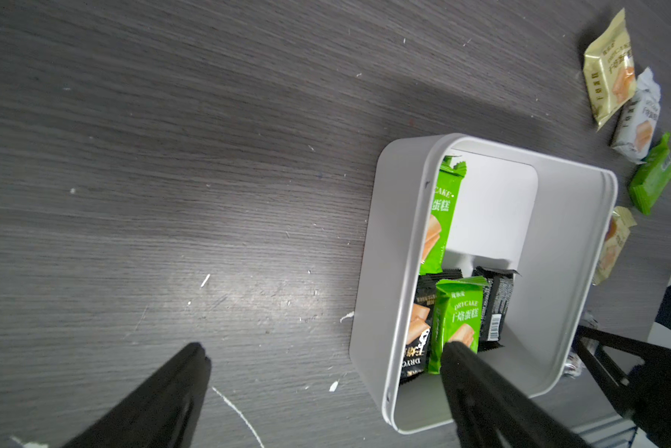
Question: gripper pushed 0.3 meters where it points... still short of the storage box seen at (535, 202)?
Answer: No

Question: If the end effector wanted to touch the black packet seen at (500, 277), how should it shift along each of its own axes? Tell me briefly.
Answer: It's 0.166 meters right, 0.057 meters down and 0.115 meters forward.

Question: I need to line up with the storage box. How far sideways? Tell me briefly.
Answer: 0.218 meters right or so.

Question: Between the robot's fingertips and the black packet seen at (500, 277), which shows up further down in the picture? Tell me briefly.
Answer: In the picture, the robot's fingertips appear further down.

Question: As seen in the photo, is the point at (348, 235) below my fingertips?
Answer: No.

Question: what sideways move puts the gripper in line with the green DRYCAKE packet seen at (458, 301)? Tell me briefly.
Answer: 0.107 meters right, approximately.

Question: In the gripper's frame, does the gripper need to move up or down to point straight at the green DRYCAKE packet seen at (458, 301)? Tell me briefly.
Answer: Move the gripper down.

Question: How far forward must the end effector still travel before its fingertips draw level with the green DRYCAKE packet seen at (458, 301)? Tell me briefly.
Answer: 0.079 meters from the fingertips.

